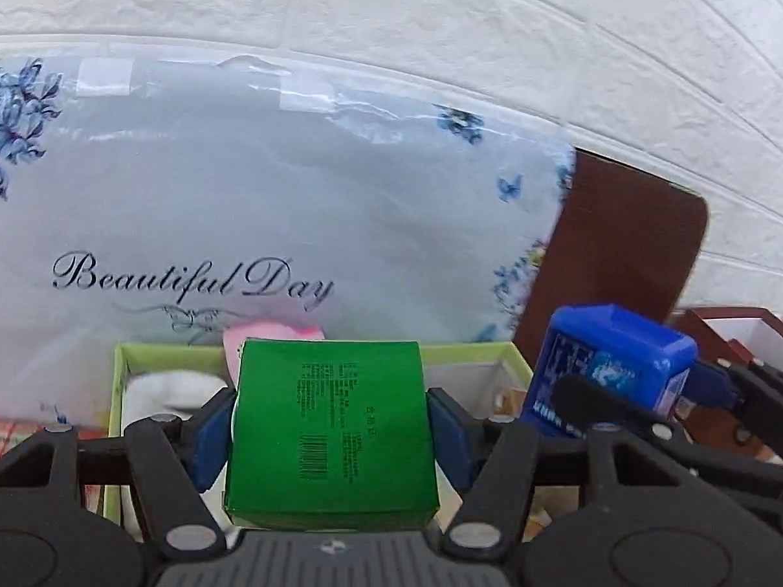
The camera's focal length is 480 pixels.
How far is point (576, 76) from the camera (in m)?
0.282
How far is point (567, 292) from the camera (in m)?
0.350
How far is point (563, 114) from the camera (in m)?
0.296
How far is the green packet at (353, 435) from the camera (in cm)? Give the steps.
Physical span ≈ 5.5 cm
Edge pixels: (233, 434), (430, 436)
Apparent span = √((430 − 233)² + (436 − 434)²) = 197 px
Distance from the camera = focal length × physical span / apparent span = 480 × 5.5 / 197 = 13.4 cm
